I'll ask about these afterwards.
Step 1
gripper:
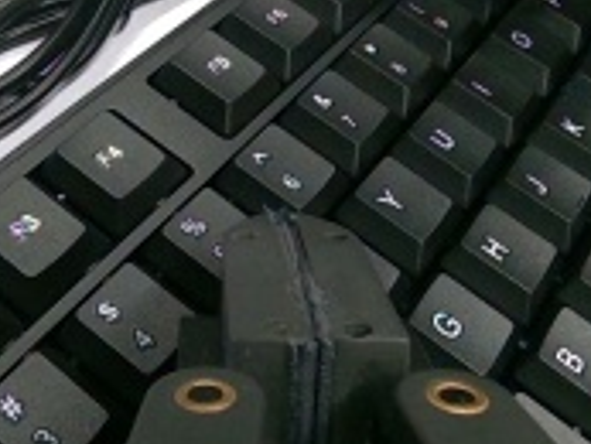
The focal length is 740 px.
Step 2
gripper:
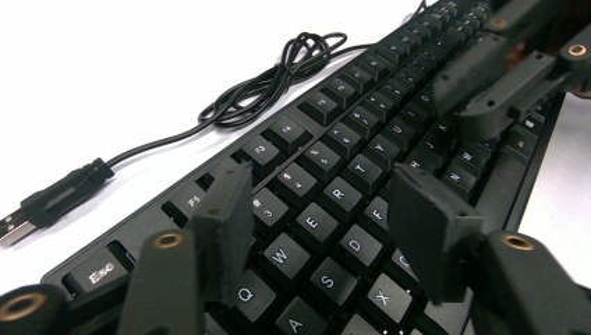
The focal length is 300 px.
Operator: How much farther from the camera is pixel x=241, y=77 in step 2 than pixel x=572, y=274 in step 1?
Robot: 66 mm
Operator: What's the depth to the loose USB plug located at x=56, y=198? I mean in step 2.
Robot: 122 mm
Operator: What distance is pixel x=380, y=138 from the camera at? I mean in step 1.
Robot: 136 mm
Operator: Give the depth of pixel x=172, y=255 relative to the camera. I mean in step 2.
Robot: 61 mm
